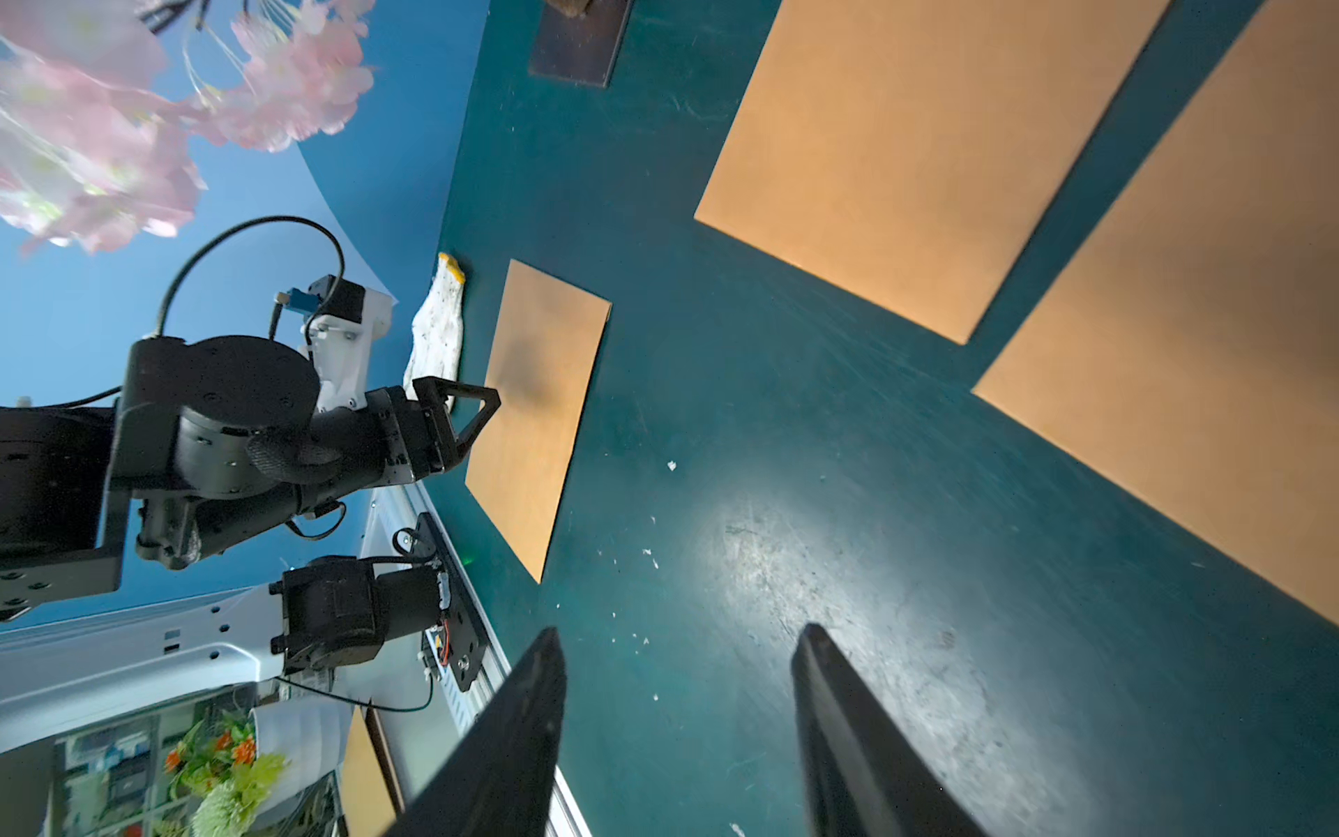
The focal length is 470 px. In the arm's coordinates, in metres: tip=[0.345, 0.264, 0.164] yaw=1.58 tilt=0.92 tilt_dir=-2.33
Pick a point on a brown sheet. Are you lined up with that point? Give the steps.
Brown sheet: at (551, 321)
Where the gripper would land if it went straight down: (912, 550)
Error right in the image: about -0.292 m
Error up in the image: about 0.148 m
Image right, in the arm's axes = (cos(yaw), sin(yaw)) = (cos(1.58), sin(1.58)) = (-0.009, 1.000)
Image up, in the arm's axes = (-sin(yaw), cos(yaw)) = (-1.000, -0.009)
Move = error right * image right + error up * image up = -0.292 * (-0.009, 1.000) + 0.148 * (-1.000, -0.009) = (-0.145, -0.293) m
New position = tip + move = (0.345, 0.264) + (-0.145, -0.293) = (0.200, -0.029) m
Length of the move = sqrt((-0.145)^2 + (-0.293)^2) = 0.327 m
Lined up (within 0.02 m)? 0.327 >= 0.02, so no
